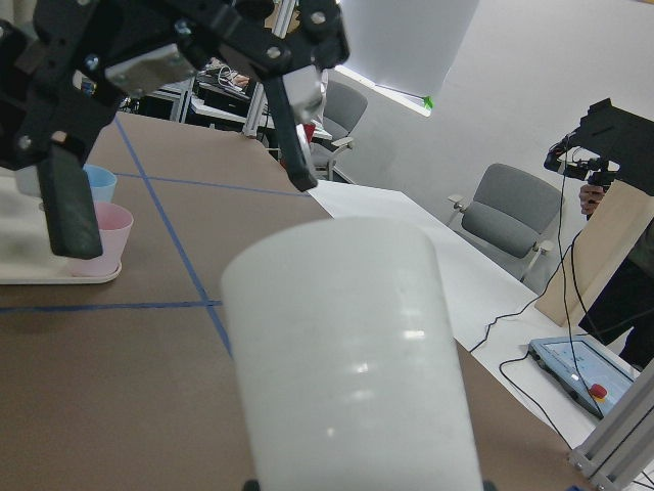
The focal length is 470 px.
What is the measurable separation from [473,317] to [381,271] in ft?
3.52

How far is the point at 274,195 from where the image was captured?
1.08 metres

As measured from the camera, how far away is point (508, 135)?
112.73 inches

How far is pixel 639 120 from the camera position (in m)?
1.13

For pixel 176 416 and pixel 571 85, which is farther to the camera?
pixel 571 85

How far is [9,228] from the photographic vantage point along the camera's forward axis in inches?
25.34

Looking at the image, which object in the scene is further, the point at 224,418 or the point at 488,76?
the point at 488,76

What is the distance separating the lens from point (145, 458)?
0.42 metres

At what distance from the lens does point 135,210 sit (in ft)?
2.65

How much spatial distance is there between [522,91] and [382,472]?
3072 mm

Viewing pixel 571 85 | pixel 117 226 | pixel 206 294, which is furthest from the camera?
pixel 571 85

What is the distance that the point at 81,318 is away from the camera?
1.787 ft

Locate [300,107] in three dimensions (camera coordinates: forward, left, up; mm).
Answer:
(205, 12, 59)

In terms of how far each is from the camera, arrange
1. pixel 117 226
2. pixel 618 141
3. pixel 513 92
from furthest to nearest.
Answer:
pixel 513 92 → pixel 618 141 → pixel 117 226

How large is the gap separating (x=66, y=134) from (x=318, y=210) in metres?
0.92

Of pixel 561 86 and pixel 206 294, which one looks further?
pixel 561 86

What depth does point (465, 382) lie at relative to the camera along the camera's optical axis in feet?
2.30

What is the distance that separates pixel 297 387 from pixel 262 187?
1005 mm

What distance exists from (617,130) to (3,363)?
1313 mm

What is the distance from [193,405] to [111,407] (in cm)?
7.9

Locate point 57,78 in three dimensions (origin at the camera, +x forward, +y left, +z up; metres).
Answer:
(0.185, 0.106, 0.065)

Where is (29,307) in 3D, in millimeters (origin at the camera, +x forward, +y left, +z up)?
(531, 337, -71)

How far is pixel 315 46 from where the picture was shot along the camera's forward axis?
0.677 feet
